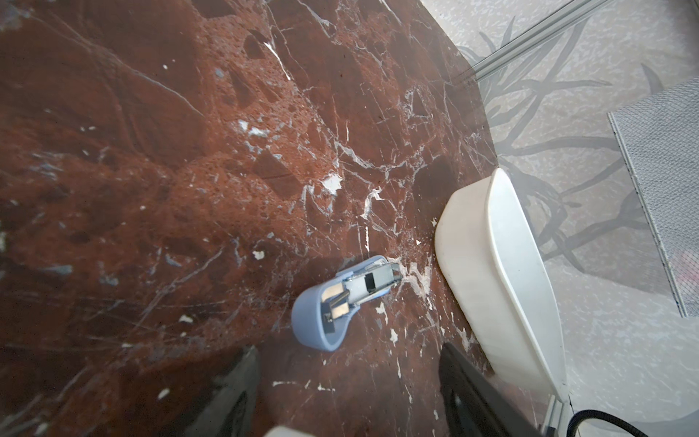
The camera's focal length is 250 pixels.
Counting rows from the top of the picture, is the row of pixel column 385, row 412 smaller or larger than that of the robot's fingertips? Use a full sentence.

The row number is larger for pixel column 385, row 412.

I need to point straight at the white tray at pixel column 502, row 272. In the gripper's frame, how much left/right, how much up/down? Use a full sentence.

The in-plane displacement from the gripper axis to the white tray at pixel column 502, row 272 amounts to 0.138 m to the right and 0.050 m down.

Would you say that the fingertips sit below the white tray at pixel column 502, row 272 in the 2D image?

Yep.

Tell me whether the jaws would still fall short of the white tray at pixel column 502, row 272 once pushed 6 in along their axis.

Nope

